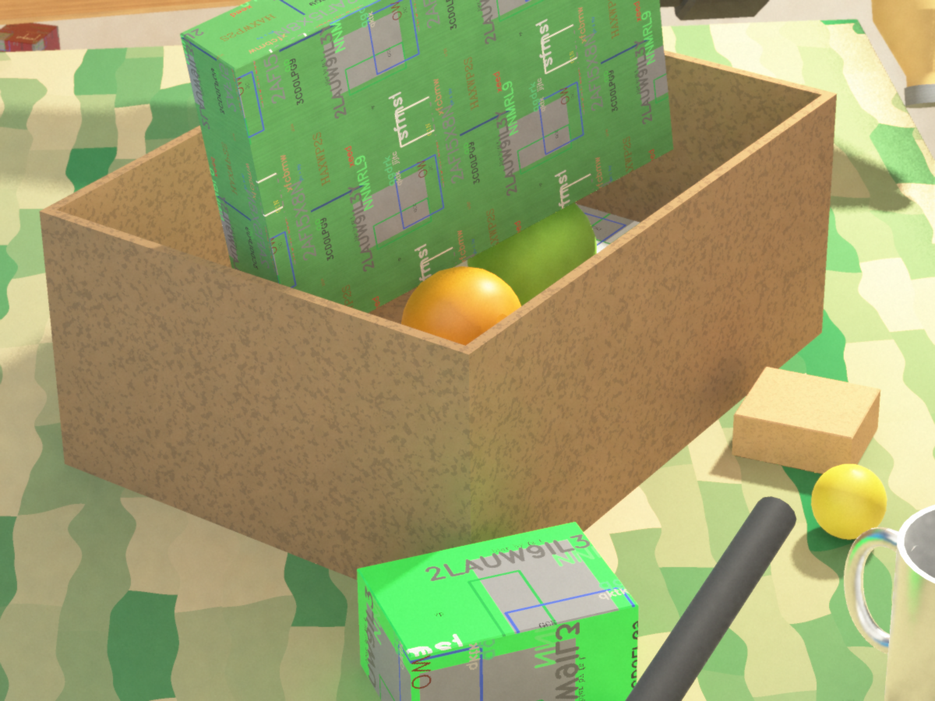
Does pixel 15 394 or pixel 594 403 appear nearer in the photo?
pixel 594 403

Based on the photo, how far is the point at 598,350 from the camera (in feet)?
4.833

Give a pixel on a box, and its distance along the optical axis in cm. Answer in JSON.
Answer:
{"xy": [499, 622], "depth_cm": 133.4}

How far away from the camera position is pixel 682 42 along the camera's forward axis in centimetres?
215.4

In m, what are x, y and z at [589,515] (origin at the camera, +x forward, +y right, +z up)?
(1.520, 0.070, -0.095)

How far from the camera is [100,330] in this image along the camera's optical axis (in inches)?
59.86

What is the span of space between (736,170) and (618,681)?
1.134 feet

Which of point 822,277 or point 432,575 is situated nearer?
point 432,575

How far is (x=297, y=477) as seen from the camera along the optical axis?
58.01 inches

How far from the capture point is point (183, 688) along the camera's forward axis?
54.83 inches

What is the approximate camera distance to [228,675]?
4.601ft

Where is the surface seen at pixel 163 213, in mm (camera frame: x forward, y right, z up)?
(1593, -184, 83)

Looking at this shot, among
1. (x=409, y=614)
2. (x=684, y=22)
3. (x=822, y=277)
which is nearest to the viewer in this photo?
(x=409, y=614)

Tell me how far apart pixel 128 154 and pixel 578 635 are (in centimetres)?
76.4

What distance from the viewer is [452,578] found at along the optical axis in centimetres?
136.9

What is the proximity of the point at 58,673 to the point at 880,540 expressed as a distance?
1.444 ft

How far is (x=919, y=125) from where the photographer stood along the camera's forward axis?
3.781 meters

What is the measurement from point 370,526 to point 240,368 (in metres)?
0.114
